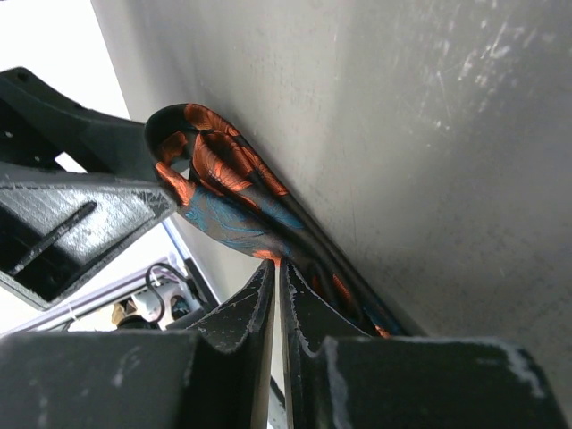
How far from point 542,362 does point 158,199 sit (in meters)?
0.139

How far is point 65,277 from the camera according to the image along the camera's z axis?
16.8 centimetres

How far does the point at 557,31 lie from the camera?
48mm

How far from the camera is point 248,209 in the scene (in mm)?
141

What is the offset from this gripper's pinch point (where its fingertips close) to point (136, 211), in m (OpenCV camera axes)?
(-0.062, -0.023, 0.005)

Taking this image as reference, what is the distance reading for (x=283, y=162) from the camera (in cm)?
13.3

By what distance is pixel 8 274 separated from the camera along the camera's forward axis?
0.497 feet

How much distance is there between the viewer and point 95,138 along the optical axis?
20.4 cm

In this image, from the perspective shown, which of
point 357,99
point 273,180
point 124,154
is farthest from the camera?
point 124,154

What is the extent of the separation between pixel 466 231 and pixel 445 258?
0.011 meters

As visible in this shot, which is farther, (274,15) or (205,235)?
(205,235)

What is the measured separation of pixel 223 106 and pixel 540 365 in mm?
146

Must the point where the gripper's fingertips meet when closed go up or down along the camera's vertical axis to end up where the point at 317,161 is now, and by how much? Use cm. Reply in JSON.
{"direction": "up", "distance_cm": 3.8}

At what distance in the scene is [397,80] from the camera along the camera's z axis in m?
0.073

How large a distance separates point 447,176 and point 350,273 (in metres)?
0.056

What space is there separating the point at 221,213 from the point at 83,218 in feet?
0.213

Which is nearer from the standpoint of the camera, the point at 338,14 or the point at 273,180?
the point at 338,14

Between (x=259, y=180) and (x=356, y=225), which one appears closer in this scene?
(x=356, y=225)

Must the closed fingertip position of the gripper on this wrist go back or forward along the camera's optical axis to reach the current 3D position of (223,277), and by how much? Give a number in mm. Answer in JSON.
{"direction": "forward", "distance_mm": 195}

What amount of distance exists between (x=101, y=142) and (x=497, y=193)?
0.208m

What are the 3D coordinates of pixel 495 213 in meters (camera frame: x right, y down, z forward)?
(0.040, -0.001, 0.067)

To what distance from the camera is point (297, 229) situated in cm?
13.1

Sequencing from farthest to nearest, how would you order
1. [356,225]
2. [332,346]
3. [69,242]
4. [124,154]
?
[124,154]
[69,242]
[356,225]
[332,346]

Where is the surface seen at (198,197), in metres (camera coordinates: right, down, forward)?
(-0.036, -0.008, 0.145)

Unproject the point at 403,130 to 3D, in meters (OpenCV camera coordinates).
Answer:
(0.026, -0.019, 0.077)

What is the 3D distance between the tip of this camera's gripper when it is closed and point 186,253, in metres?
0.396

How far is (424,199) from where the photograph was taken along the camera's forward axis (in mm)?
80
